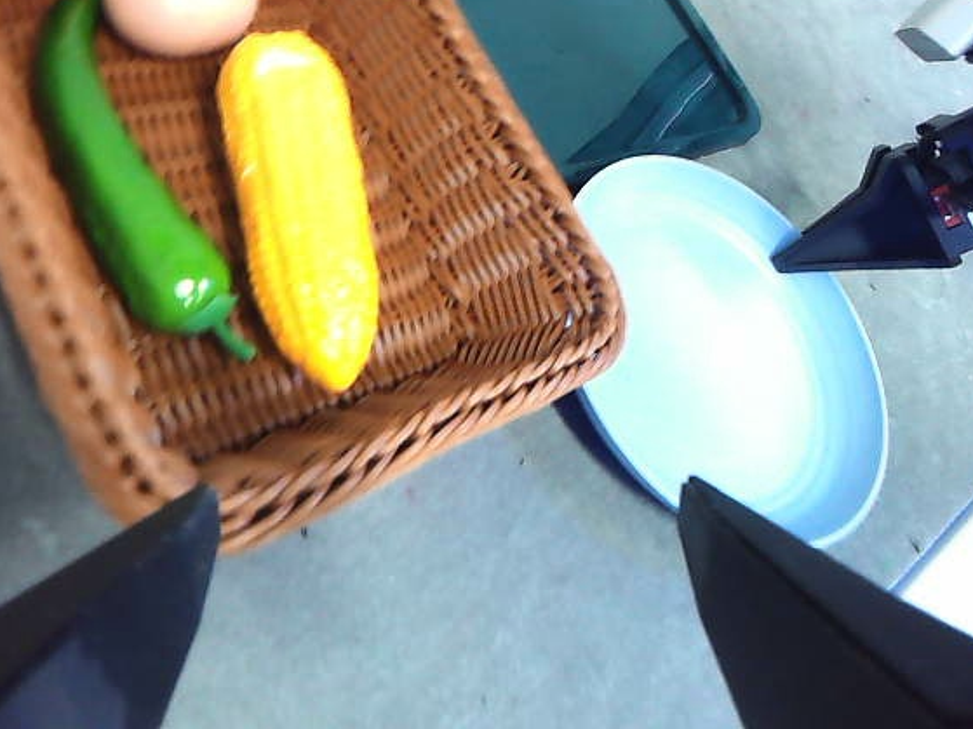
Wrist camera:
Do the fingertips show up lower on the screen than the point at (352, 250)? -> Yes
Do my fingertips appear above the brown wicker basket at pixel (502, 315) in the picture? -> No
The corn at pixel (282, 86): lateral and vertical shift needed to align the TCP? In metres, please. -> Left by 0.061m; up by 0.048m
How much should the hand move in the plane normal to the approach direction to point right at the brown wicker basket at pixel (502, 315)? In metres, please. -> Right by 0.020m; down by 0.043m
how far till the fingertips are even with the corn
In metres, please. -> 0.189m
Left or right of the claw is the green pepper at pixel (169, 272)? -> Left
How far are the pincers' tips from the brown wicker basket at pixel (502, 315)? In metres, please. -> 0.203m
